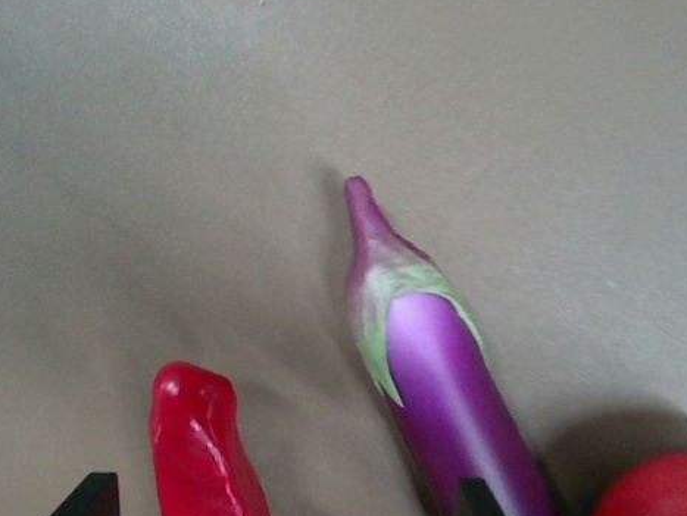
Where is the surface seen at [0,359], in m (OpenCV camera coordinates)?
(-0.135, 0.040, 0.217)

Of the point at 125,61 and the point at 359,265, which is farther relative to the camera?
the point at 125,61

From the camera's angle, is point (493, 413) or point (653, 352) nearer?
point (493, 413)

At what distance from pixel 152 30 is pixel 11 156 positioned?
7.1 centimetres

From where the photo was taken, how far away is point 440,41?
7.85 inches

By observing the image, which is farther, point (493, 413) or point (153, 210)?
point (153, 210)

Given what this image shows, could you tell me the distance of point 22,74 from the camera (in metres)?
0.205

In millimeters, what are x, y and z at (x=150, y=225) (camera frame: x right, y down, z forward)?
(-71, -12, 209)

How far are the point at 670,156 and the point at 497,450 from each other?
0.116 m

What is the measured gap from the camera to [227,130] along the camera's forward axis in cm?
20.5

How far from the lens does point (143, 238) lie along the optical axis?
21.0 centimetres

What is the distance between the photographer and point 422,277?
0.177 meters

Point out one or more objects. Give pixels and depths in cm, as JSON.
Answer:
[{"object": "shiny red chili pepper", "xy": [208, 502], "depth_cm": 17.4}, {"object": "long purple eggplant", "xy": [443, 375], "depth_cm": 17.4}]

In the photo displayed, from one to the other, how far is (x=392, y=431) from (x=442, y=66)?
0.436 feet

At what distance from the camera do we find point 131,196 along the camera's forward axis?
209 mm

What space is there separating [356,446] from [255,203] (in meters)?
0.099

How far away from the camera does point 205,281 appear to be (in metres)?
0.211

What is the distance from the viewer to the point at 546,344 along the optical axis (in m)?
0.208
